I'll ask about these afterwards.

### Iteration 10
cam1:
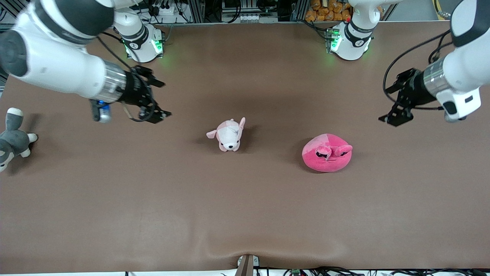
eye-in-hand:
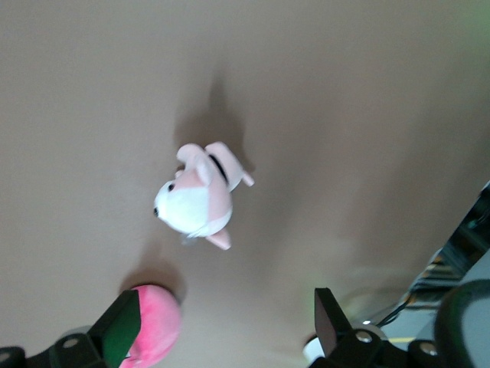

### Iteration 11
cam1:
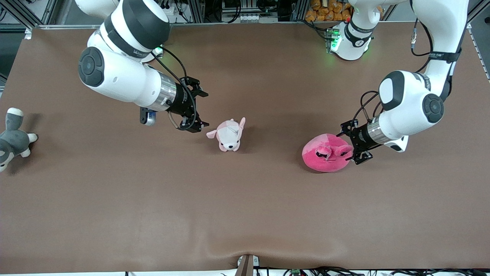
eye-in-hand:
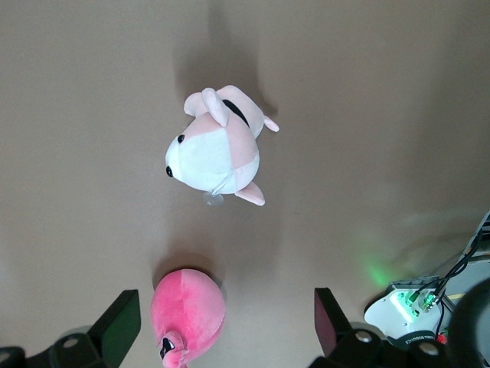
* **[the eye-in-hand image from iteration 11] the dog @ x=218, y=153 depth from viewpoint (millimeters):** 337
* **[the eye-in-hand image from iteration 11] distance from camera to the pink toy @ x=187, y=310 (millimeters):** 545
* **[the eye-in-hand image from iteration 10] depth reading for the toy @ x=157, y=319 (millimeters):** 637
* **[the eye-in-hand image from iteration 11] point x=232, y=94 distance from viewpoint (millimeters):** 429
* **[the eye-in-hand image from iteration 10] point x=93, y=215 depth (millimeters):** 577
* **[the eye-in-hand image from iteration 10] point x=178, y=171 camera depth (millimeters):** 552
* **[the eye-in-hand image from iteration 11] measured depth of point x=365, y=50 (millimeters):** 462
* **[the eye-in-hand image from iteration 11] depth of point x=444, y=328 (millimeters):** 786
